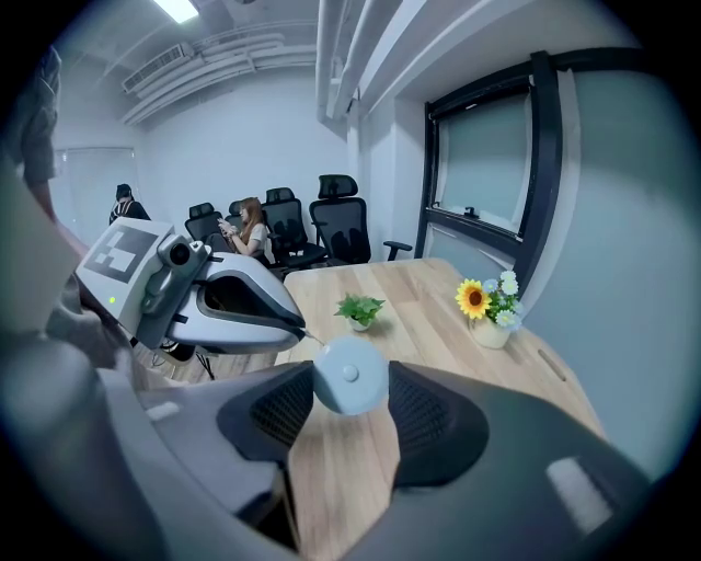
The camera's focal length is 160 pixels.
### Can you tell me which is farther away, the small round pale-blue tape measure at (351,376) or pixel (303,225)?
pixel (303,225)

### Can you tell me which is farther away, pixel (359,408) or pixel (254,146)?
pixel (254,146)

### Can you tell me which is farther away, pixel (387,220) or pixel (297,308)?
pixel (387,220)

### Can you tell me which is farther away, pixel (431,165) or pixel (222,351)?
pixel (431,165)

